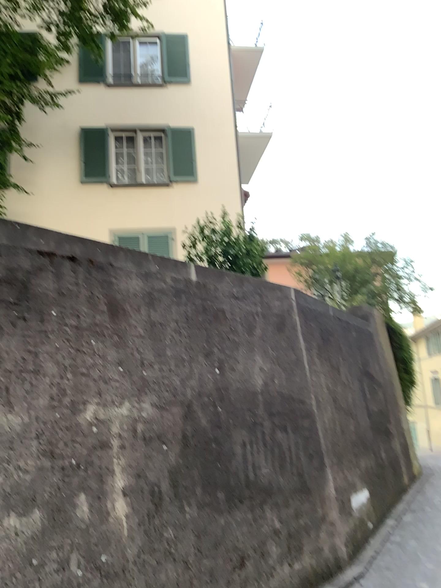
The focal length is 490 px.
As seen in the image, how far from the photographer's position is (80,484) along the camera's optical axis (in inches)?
103

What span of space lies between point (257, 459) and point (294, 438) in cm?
64

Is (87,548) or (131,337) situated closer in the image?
(87,548)

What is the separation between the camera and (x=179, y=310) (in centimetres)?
371

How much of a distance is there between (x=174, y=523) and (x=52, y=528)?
0.89 metres

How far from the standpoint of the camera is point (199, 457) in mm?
3447

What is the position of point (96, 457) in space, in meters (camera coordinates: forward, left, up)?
(2.75, 0.70, -0.92)

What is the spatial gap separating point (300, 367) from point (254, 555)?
6.11 feet

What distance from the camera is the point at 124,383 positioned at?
121 inches

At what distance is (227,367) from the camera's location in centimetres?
399

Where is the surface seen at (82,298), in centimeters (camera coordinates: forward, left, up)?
(299, 84, -4)

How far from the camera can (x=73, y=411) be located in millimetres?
2717

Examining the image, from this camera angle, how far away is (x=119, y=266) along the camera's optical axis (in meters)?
3.30

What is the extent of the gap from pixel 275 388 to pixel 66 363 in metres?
2.23

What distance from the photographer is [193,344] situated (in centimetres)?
373

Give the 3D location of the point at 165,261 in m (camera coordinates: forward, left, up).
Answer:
(3.70, 0.42, 0.23)

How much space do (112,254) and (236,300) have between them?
56.0 inches

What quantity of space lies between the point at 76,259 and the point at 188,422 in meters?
1.36

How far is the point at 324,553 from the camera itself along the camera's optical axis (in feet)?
14.4
